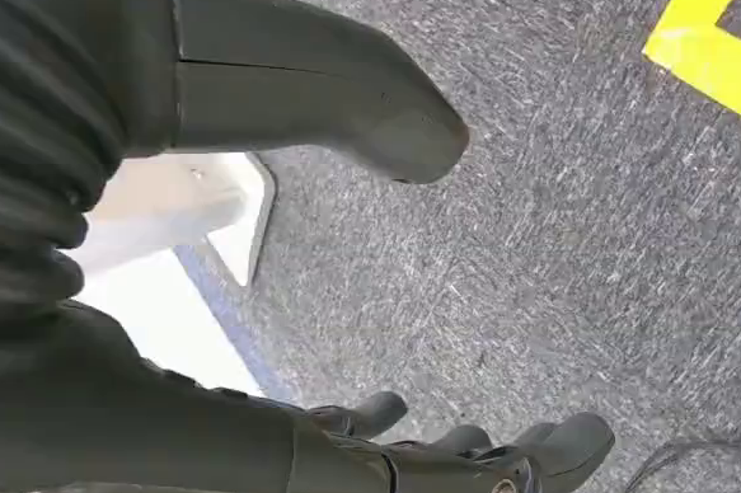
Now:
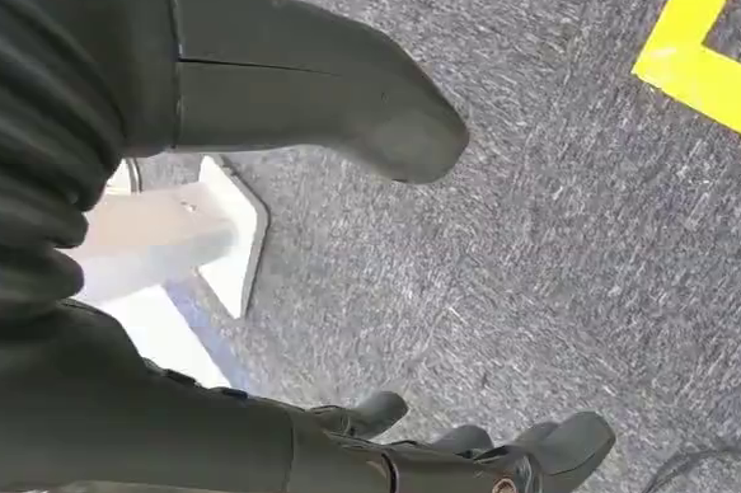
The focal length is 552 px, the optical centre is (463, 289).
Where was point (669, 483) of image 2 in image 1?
[658, 471]
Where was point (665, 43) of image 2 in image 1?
[678, 23]
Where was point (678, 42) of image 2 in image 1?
[691, 22]
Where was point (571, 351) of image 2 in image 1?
[568, 335]
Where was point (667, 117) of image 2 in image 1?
[676, 101]
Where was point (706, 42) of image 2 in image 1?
[719, 23]
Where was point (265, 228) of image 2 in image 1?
[272, 197]
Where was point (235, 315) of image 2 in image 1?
[242, 283]
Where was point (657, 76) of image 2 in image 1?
[668, 58]
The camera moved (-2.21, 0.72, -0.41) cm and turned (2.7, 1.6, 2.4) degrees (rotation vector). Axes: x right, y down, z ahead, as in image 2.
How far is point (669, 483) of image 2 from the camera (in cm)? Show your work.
In image 1: (658, 471)
Lens distortion: small
Corrected for the turn = (658, 471) rotated by (-2.7, -1.6, -2.4) degrees = (652, 490)
Parallax in x = 652 - 669 = -17 px
Pixels from centre = 652 - 463 = 189 px
Depth = (focal length · move right - pixels from centre · move ahead) / parallax = (552 · (-2.21) - 189 · (-0.41)) / (-17) = (-1219.92 - (-77.49)) / (-17) = -1142.43 / (-17) = 67.2 cm
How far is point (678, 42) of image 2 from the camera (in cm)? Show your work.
In image 1: (691, 22)
Lens distortion: small
Corrected for the turn = (691, 22) rotated by (-2.7, -1.6, -2.4) degrees = (658, 47)
Parallax in x = 658 - 678 = -20 px
Pixels from centre = 658 - 463 = 195 px
Depth = (focal length · move right - pixels from centre · move ahead) / parallax = (552 · (-2.21) - 195 · (-0.41)) / (-20) = (-1219.92 - (-79.95)) / (-20) = -1139.97 / (-20) = 57.0 cm
